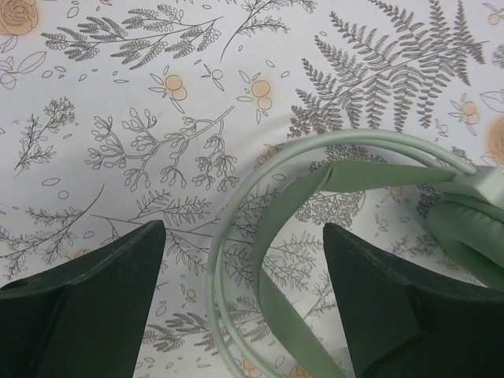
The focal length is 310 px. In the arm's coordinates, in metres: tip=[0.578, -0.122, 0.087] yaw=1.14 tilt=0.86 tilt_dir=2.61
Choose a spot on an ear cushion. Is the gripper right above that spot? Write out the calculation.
Ear cushion: pixel (466, 224)
Where the gripper would land: (233, 215)
Offset right in the picture ≈ 0.134 m
Offset up in the picture ≈ -0.002 m
Picture right, in the arm's axes = (cos(yaw), sin(yaw)) = (cos(1.14), sin(1.14)) = (0.418, 0.909)
Picture up, in the arm's axes = (-sin(yaw), cos(yaw)) = (-0.909, 0.418)
Move = offset right × picture right + offset up × picture up = 0.134 × (0.418, 0.909) + (-0.002) × (-0.909, 0.418) = (0.058, 0.121) m
New position = tip + move = (0.578, -0.122) + (0.058, 0.121) = (0.636, -0.001) m
Distance to move = √(0.058² + 0.121²) = 0.134 m
Lined up (within 0.02 m)? 0.134 ≥ 0.02, so no
